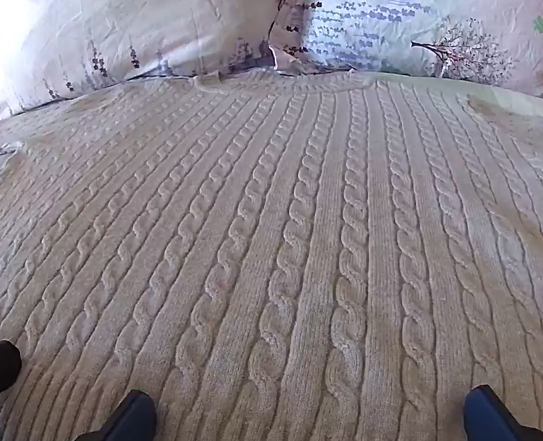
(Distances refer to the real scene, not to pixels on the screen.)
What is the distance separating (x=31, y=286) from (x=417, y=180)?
8.71 inches

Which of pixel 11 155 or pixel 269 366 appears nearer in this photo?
pixel 269 366

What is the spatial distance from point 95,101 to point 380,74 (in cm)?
36.0

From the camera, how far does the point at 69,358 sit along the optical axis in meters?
0.12

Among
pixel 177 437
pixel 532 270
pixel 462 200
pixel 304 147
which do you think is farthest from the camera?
pixel 304 147

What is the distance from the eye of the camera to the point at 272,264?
0.16 metres

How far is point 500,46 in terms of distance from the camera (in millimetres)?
371

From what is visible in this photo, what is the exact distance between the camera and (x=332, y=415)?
0.328 ft

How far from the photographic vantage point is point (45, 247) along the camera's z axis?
0.18 meters

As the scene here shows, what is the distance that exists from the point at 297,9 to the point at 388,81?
0.17 m

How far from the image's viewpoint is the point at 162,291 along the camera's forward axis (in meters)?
0.15

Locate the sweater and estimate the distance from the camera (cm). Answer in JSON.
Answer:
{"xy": [288, 234], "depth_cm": 17.5}

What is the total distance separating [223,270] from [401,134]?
0.19m

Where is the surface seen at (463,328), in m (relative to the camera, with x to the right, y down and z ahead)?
(0.071, 0.038, 0.120)

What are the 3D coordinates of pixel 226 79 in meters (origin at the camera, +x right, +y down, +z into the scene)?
(-0.061, -0.186, 0.459)

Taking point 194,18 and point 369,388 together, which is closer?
point 369,388

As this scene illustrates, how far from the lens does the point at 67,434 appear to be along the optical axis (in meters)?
0.10

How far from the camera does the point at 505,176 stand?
0.699ft
